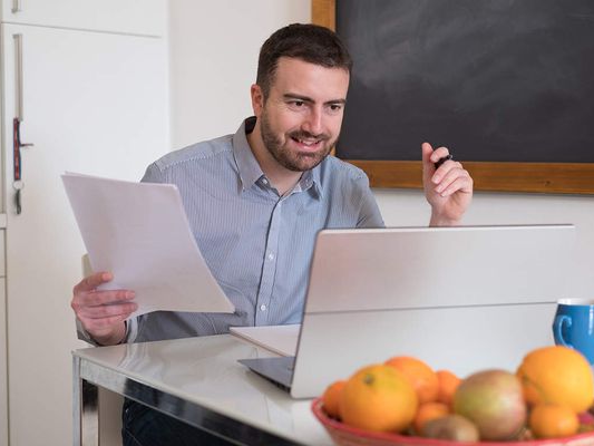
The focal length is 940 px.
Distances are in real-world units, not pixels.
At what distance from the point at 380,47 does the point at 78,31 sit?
39.6 inches

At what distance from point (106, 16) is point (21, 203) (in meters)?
0.68

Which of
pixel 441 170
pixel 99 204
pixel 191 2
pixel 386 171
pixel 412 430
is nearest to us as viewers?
pixel 412 430

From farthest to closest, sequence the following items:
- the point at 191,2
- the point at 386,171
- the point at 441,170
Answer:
1. the point at 191,2
2. the point at 386,171
3. the point at 441,170

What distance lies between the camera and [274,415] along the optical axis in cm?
109

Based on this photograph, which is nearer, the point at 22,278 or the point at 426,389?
the point at 426,389

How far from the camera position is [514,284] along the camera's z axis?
1.19 meters

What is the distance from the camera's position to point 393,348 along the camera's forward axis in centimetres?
113

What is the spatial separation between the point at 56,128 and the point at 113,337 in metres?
1.47

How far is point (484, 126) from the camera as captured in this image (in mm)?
2358

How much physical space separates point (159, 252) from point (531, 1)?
1.31 m

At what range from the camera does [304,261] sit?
75.4 inches

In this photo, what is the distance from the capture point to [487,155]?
2.36m

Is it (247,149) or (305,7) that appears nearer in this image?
(247,149)

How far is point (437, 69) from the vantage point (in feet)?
8.17

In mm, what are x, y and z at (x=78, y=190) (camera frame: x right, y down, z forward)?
(-303, -46, 1316)

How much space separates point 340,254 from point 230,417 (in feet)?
0.77

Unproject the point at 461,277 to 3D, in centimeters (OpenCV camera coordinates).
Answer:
(20, 7, 114)

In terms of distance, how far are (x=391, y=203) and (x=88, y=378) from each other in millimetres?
1378

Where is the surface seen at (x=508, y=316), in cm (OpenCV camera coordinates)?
(27, 12, 120)

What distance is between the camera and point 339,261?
3.44 ft

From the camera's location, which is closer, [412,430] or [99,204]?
[412,430]

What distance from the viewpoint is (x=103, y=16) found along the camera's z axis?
3.09m
